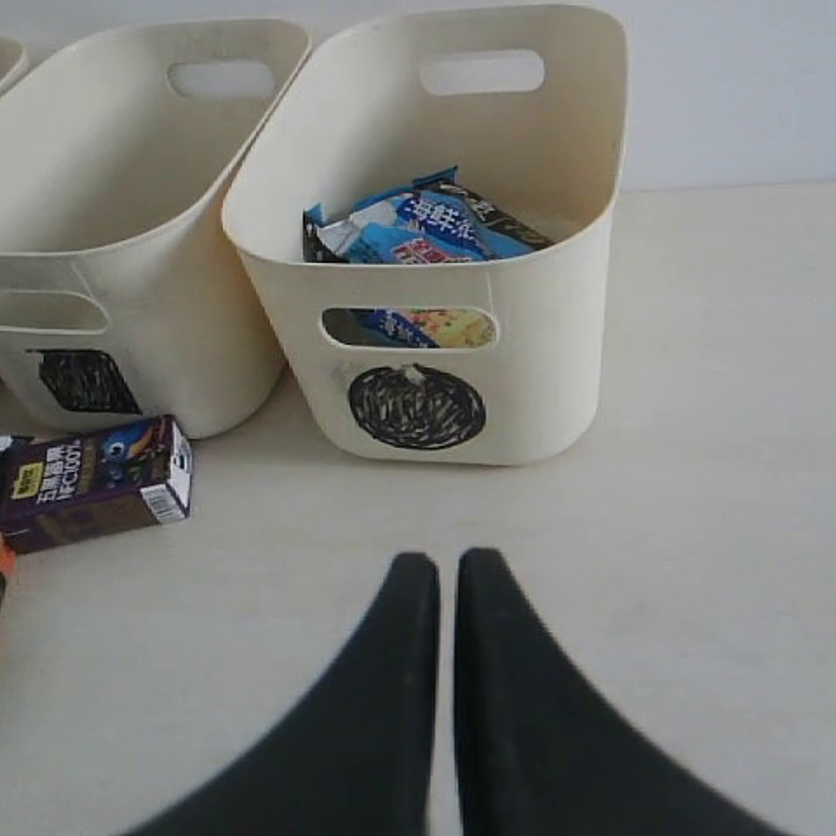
Tell me the distance from the viewpoint to the dark purple carton.
Options: 63 mm | 434 mm | 120 mm | 228 mm
434 mm
What does the dark purple carton measure across?
Options: 31 mm | 55 mm
55 mm
Checking: how far is the circle bin located at 61,227 from my camera right now?
Options: 251 mm | 369 mm | 543 mm
543 mm
